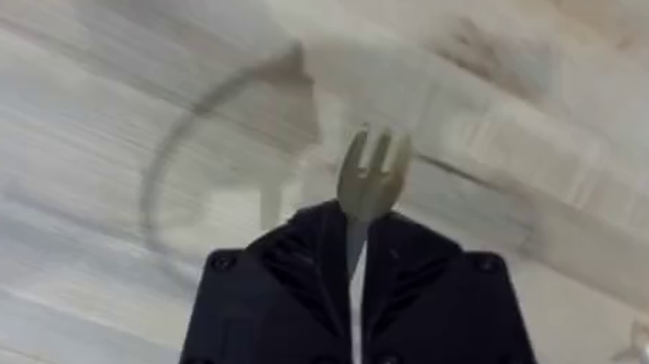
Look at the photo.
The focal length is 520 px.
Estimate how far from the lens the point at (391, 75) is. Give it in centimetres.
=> 31.2cm.
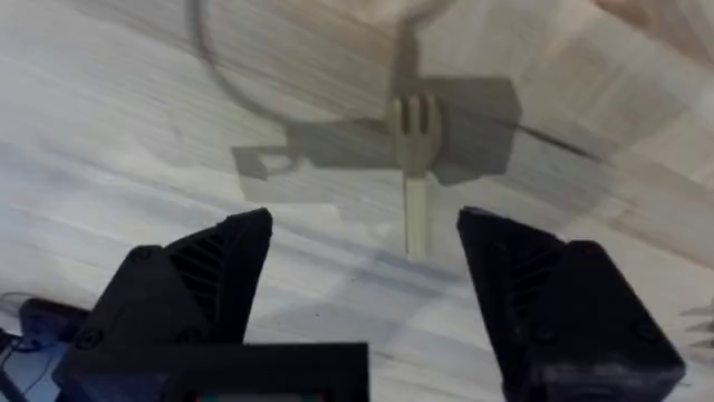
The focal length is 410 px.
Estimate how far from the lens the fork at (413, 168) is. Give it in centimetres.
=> 21.6cm.
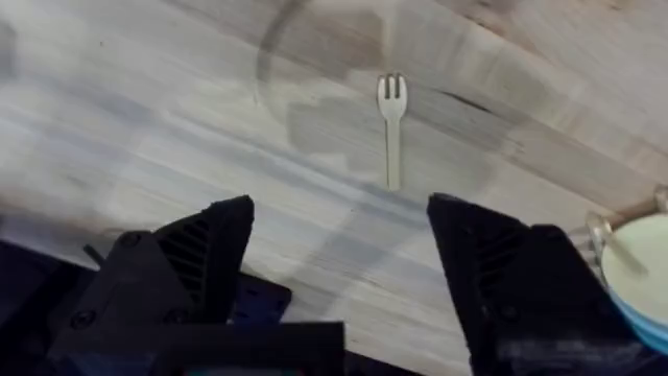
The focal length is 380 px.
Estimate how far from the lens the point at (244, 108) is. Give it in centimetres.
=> 34.5cm.
